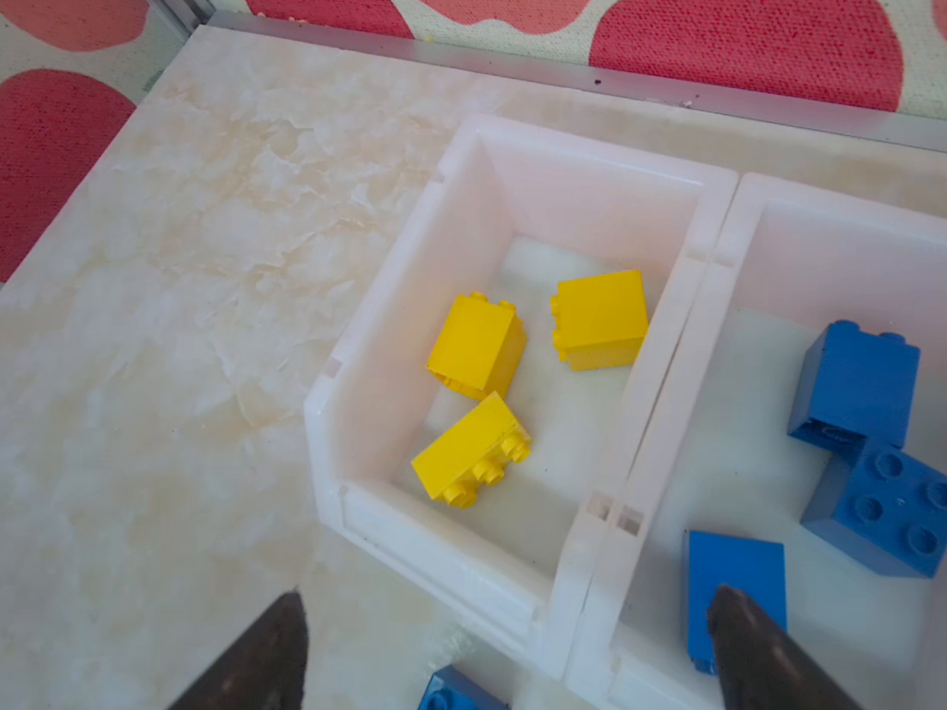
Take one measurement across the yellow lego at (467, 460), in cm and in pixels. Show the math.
Physical size ≈ 4.8 cm
Edges: (428, 494), (516, 419)
Size in pixels = √((516 − 428)² + (494 − 419)²) = 116 px
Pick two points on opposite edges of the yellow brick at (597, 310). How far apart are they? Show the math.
Physical size ≈ 4.0 cm
Edges: (593, 277), (605, 367)
Size in pixels = √((605 − 593)² + (367 − 277)²) = 91 px
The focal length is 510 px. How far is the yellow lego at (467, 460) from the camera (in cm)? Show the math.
Distance = focal length × physical size ÷ size in pixels = 510 × 4.8 ÷ 116 = 21.1 cm
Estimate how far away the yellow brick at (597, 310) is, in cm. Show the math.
Distance = focal length × physical size ÷ size in pixels = 510 × 4.0 ÷ 91 = 22.4 cm
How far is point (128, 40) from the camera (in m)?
0.480
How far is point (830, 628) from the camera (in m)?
0.195
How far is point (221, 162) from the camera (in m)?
0.385
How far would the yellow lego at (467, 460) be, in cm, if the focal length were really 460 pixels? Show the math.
Distance = focal length × physical size ÷ size in pixels = 460 × 4.8 ÷ 116 = 19.0 cm
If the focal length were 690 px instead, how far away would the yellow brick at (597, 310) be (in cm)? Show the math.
Distance = focal length × physical size ÷ size in pixels = 690 × 4.0 ÷ 91 = 30.3 cm
